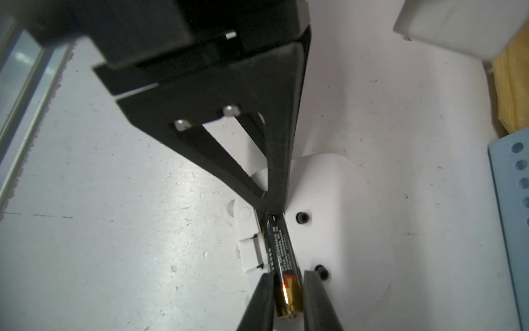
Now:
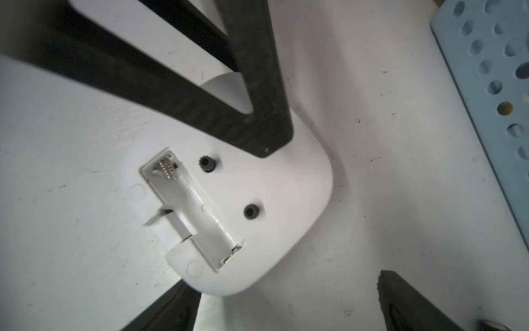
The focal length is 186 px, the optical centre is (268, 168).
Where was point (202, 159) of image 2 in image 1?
moved
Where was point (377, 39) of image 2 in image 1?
[440, 139]
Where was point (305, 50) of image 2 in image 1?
[381, 123]
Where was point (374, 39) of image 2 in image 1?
[439, 138]
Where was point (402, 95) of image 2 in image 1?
[449, 193]
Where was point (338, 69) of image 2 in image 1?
[402, 149]
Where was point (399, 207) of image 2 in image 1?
[420, 284]
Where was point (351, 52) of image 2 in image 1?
[417, 141]
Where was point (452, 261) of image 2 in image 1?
out of view
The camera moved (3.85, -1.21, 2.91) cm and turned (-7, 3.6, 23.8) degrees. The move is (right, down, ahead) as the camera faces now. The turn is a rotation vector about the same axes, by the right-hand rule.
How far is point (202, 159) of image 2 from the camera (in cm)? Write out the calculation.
Same point in image 1: it moved, so can't triangulate
Depth ≈ 8.4 cm
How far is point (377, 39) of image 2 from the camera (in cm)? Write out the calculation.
Same point in image 1: (440, 139)
Lens distortion: small, but non-square pixels can throw off triangulation
Depth ≈ 15.5 cm
